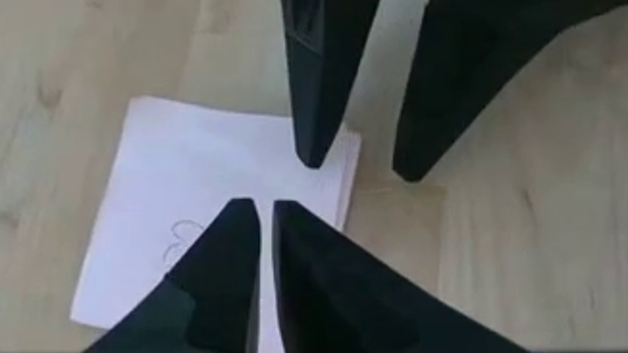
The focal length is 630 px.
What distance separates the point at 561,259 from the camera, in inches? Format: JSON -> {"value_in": 7.4}
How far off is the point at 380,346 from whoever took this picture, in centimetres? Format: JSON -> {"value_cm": 6.4}
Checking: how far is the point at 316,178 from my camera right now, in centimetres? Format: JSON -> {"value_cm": 19.0}
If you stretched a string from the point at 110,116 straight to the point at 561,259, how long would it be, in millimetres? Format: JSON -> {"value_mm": 150}
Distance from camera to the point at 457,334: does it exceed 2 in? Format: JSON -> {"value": true}
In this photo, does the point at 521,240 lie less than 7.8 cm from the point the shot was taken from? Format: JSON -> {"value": false}
